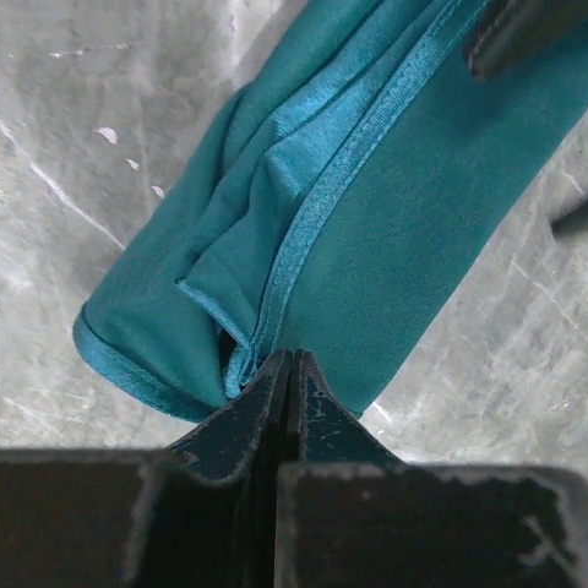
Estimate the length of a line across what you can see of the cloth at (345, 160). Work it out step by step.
True size ~ 9.0 cm
Opposite edges: (244, 87), (476, 256)
Size in the image = sqrt((476 - 244)**2 + (256 - 87)**2) = 287 px
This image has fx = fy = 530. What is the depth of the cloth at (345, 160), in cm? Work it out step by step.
Distance = focal length * true size / size in the image = 530 * 9.0 / 287 = 16.6 cm
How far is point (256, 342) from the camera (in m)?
0.155
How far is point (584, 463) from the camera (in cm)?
23.1
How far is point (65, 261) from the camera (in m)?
0.167
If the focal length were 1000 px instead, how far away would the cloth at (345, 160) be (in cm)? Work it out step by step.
Distance = focal length * true size / size in the image = 1000 * 9.0 / 287 = 31.4 cm
